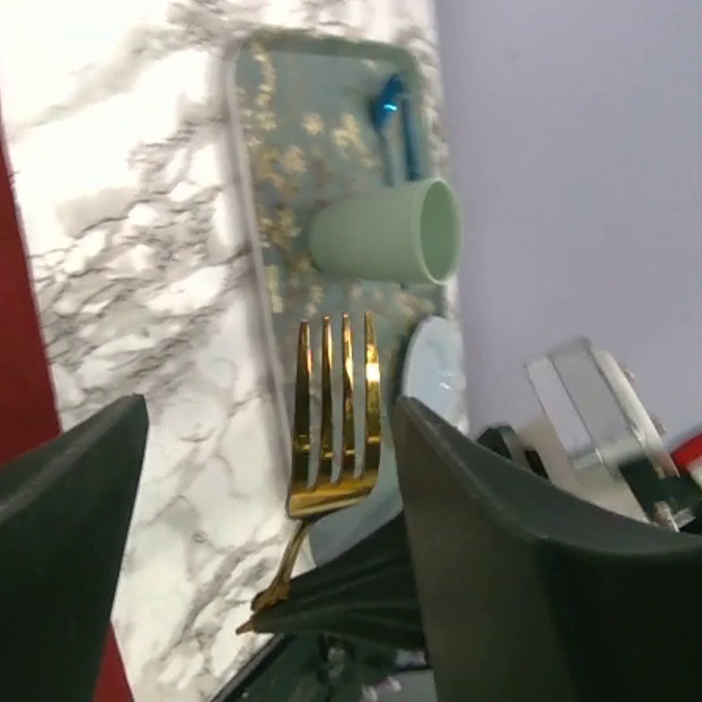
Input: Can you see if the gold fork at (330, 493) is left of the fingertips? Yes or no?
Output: No
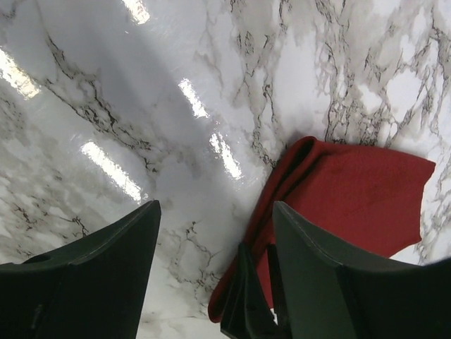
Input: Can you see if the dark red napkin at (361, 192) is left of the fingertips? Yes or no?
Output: No
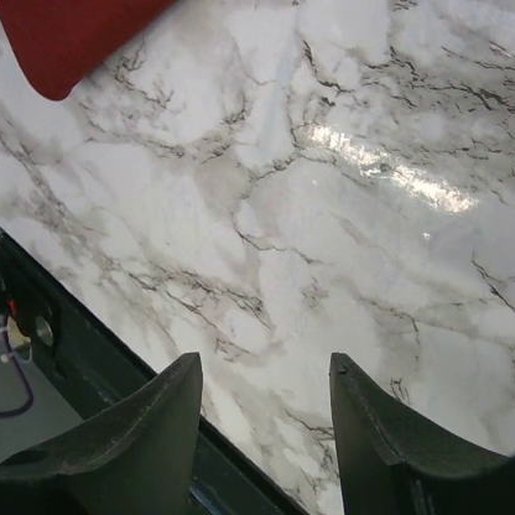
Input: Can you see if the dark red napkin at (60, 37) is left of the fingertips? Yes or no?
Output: Yes
